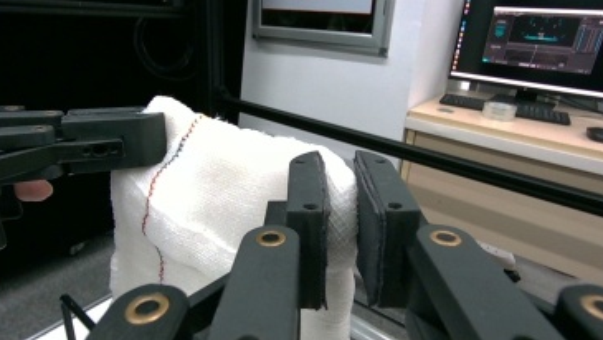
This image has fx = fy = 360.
Question: How much more distant from the viewpoint is the spot at (93,294) than the cloth near (205,200)? Tell me briefly.
Answer: Roughly 1251 mm.

Question: How much more distant from the viewpoint is the spot at (280,96) than the spot at (534,213)? Tell me briefly.
Answer: Roughly 447 mm.

Question: How much more distant from the viewpoint is the spot at (180,75) than the spot at (445,131)? Tell me briefly.
Answer: Roughly 250 mm.

Question: Say how far the spot at (265,203) is from the cloth near (205,200). Tell me briefly.
Answer: Estimated: 34 mm.

Question: What's the range from the camera to the spot at (265,203)? Tell me briefly.
Answer: It's about 134 mm away.

Question: Is the gap between the camera and the spot at (228,162) smaller than 80 mm?
Answer: no

Question: Measure how far the spot at (228,162) and the spot at (445,131) are from each other. Tell me briefly.
Answer: About 1167 mm apart.

